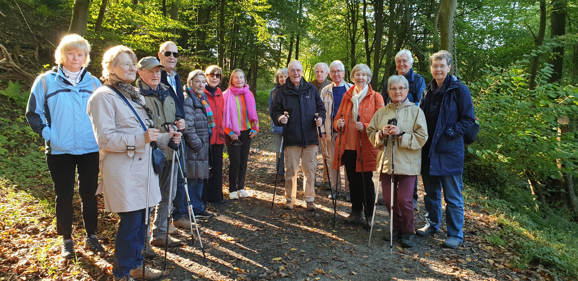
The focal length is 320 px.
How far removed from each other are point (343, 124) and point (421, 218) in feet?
7.01

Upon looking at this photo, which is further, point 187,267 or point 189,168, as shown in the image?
point 189,168

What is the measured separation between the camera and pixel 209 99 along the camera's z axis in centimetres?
562

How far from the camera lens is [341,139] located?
4922mm

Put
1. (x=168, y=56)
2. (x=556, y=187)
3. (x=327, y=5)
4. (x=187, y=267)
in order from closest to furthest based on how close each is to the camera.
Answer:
(x=187, y=267) → (x=168, y=56) → (x=556, y=187) → (x=327, y=5)

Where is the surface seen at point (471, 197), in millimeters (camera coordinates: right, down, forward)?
(3608, 1129, 6336)

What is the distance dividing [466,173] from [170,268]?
681 cm

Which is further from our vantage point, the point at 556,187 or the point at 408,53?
the point at 556,187

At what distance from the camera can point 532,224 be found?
5949mm

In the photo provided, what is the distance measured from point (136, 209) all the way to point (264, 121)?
43.1ft

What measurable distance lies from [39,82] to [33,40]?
337 inches

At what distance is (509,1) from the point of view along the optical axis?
13.0 meters

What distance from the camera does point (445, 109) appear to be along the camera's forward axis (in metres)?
4.18

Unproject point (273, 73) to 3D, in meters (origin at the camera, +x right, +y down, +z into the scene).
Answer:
(-0.88, -3.78, 18.03)

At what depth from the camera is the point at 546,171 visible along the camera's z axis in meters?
6.35

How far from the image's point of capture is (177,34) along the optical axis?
13547 millimetres

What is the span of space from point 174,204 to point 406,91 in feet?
11.9

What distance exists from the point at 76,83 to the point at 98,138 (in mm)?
1346

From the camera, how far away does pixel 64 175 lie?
3545 millimetres

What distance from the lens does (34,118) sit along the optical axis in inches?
134

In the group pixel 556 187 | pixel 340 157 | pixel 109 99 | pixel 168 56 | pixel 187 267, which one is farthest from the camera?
pixel 556 187

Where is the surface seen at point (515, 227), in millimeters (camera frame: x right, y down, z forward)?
(3535, 1356, 5000)

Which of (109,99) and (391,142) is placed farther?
(391,142)
